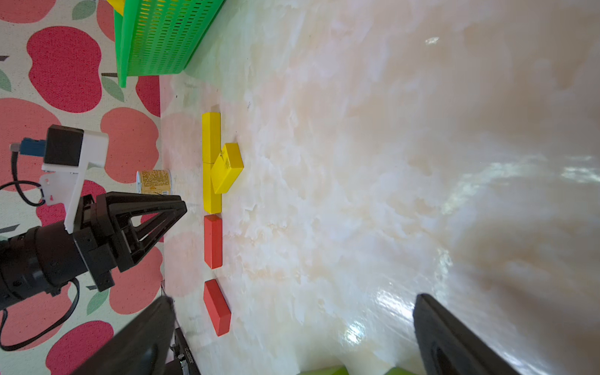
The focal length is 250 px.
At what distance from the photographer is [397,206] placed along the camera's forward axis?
0.434ft

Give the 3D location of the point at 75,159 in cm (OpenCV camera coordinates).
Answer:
(-19.4, -2.3, 20.7)

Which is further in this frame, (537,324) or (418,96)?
(418,96)

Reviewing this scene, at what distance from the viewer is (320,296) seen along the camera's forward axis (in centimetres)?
18.4

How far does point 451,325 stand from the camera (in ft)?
0.267

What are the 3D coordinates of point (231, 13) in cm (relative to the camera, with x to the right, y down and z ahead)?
(-7.8, -18.4, 27.0)

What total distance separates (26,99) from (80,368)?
76.1 cm

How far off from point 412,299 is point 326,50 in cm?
14.5

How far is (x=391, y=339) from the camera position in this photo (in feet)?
0.466

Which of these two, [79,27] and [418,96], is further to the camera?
[79,27]

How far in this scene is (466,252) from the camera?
0.362 feet

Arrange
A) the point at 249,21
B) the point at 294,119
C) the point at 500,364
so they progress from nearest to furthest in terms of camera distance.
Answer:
the point at 500,364
the point at 294,119
the point at 249,21

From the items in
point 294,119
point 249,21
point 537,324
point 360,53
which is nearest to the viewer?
point 537,324

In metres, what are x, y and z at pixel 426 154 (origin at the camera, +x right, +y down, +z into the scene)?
(0.059, -0.015, 0.119)

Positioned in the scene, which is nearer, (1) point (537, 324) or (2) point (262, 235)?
(1) point (537, 324)

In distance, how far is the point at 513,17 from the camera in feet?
0.298

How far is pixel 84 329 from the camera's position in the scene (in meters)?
0.662

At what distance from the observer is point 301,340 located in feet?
0.676

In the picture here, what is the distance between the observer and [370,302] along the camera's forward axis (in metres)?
0.151

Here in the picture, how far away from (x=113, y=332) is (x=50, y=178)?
2.294 feet

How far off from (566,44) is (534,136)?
0.028 m

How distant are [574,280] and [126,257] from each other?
1.010 feet

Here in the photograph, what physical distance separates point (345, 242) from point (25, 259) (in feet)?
0.873
